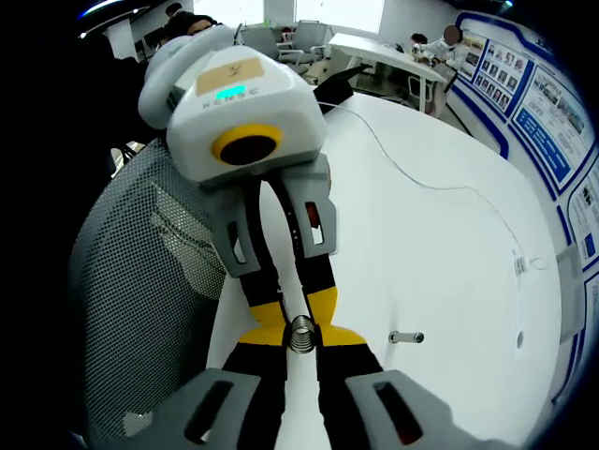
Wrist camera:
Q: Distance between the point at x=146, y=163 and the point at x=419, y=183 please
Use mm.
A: approx 424 mm
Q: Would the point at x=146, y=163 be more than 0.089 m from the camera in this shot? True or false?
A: true
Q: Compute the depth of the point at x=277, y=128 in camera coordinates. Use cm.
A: It's 6.5 cm away.
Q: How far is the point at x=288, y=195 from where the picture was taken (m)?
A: 0.117 m from the camera.
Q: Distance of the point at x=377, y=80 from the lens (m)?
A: I'd say 2.350 m.
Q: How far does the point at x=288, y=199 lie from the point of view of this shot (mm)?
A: 118 mm, roughly.
